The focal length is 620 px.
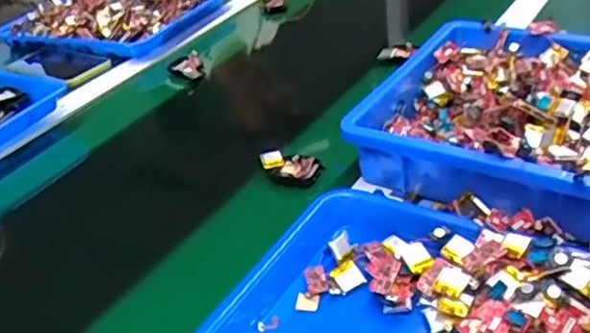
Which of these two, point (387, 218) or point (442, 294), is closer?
point (442, 294)

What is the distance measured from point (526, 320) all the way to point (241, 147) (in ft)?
4.172

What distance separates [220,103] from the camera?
152.8 cm

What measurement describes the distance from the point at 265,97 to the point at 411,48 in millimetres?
758

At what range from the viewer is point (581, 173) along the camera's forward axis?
17.00 inches

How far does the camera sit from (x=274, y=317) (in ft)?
1.422

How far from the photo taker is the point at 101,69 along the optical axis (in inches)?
32.63

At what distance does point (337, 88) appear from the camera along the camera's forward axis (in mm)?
1391

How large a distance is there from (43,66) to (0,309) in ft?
1.479

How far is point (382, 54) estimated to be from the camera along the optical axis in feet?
2.462

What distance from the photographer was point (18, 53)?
964 millimetres

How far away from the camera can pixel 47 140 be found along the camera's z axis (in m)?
0.752

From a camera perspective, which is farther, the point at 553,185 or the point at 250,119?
the point at 250,119

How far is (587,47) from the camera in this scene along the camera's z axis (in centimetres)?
59.1

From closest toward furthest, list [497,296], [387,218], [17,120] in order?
[497,296] < [387,218] < [17,120]

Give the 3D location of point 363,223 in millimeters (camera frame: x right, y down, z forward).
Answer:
(55, 46, 498)

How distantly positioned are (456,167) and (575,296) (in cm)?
12.7

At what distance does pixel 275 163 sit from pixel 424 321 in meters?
0.227

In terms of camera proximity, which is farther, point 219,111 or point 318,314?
point 219,111

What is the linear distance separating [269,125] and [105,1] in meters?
0.621

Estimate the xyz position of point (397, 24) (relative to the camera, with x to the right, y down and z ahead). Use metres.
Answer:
(0.241, -0.332, 1.446)

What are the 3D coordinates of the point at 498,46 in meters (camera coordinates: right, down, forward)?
(0.208, -0.122, 0.632)

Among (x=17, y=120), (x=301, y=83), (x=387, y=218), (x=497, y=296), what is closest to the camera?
(x=497, y=296)
